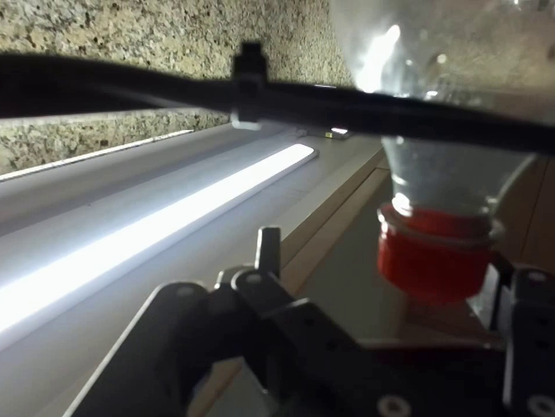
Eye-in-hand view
* **depth reading for point column 145, row 24 (millimeters):** 506
* **depth reading for point column 11, row 267 (millimeters):** 331
* **depth reading for point column 173, row 43 (millimeters):** 554
* **depth reading for point column 35, row 185 (millimeters):** 410
* **depth reading for point column 106, row 282 (millimeters):** 334
* **depth reading for point column 222, row 50 (millimeters):** 659
* **depth to point column 180, row 128 (millimeters):** 606
* **point column 222, row 50 ↔ point column 35, row 185 distance (millimeters):** 363
